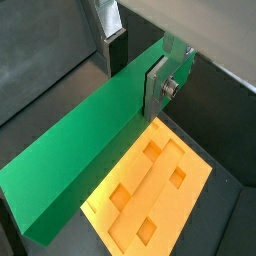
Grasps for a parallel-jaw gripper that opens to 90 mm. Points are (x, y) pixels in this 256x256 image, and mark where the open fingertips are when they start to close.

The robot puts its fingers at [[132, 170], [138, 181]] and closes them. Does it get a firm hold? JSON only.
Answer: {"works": false, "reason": "too_narrow"}

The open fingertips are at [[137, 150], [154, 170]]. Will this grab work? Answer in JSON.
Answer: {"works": true}

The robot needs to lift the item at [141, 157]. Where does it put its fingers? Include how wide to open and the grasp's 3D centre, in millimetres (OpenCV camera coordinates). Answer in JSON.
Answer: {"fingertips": [[127, 160], [146, 187]], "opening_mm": 57, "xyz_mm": [24, 73, 331]}

